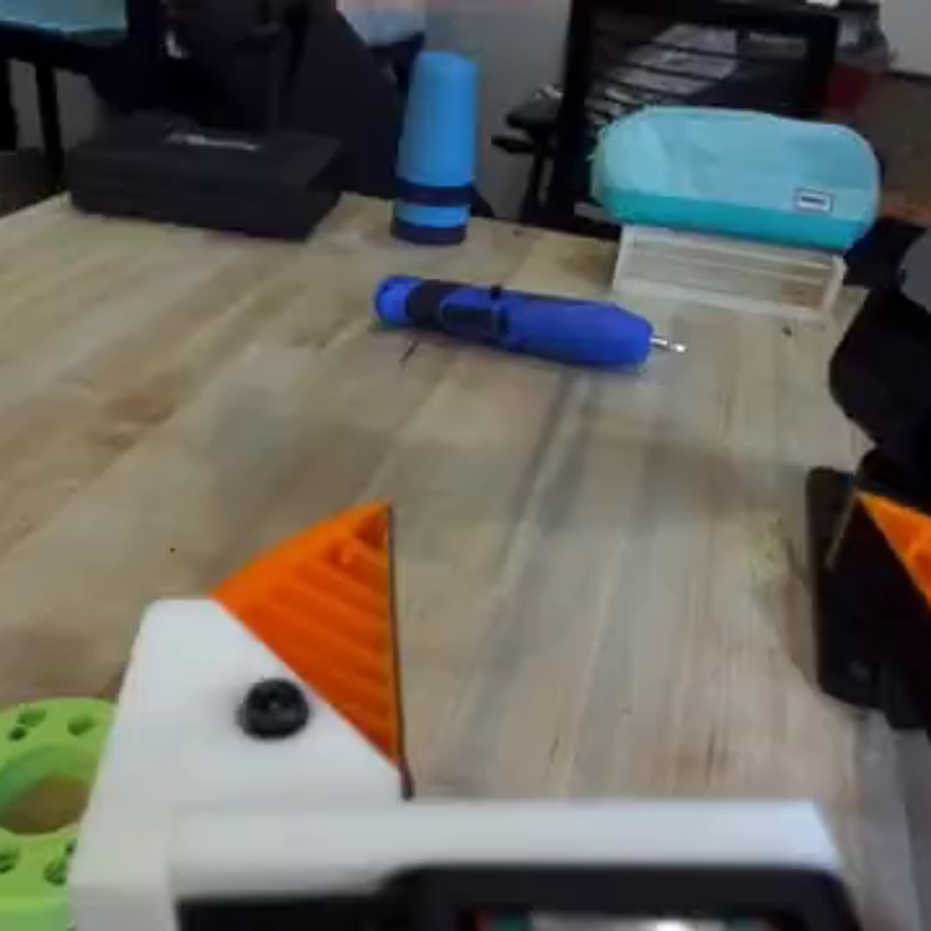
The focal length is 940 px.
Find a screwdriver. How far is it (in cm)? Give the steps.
Location: (513, 319)
Edge pixels: (372, 304), (651, 342)
Apparent size = √((651 − 372)² + (342 − 304)²) = 282 px
Physical size ≈ 20.7 cm
Distance from the camera = focal length × physical size ÷ apparent size = 940 × 20.7 ÷ 282 = 69.0 cm
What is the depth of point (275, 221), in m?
0.85
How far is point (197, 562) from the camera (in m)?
0.47
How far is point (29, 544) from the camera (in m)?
0.47
